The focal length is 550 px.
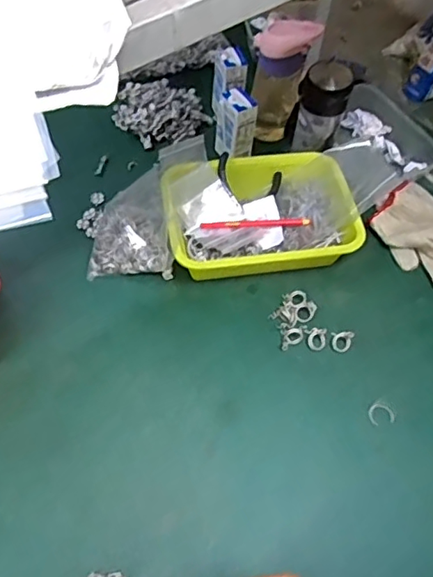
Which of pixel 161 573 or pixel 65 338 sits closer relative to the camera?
pixel 161 573

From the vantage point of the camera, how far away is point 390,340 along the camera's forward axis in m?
0.78

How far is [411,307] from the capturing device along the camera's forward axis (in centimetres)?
81.2

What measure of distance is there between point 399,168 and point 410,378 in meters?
0.40

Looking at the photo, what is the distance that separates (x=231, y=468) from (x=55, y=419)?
227mm

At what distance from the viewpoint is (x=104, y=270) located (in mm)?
801

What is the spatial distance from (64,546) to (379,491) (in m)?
0.37

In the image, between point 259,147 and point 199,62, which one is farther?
point 199,62

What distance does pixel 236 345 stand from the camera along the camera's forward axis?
74.9 cm

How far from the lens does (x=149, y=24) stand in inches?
14.61

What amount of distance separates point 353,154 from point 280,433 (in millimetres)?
458

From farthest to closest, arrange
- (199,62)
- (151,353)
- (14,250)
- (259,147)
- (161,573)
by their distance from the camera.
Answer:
(199,62)
(259,147)
(14,250)
(151,353)
(161,573)

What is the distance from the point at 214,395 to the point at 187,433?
61 mm

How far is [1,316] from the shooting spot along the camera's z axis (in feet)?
2.46

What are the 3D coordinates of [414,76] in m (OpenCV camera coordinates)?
(0.831, -0.885, 2.474)

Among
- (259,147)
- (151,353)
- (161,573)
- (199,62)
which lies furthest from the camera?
(199,62)

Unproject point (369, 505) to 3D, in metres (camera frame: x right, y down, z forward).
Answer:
(0.179, 0.255, 0.643)

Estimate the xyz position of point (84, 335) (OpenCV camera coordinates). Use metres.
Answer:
(-0.181, 0.065, 0.746)

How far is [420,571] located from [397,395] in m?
0.21

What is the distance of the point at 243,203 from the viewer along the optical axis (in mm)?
880

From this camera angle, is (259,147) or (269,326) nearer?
(269,326)

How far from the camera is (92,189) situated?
91.2 centimetres

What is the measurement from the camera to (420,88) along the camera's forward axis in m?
2.42
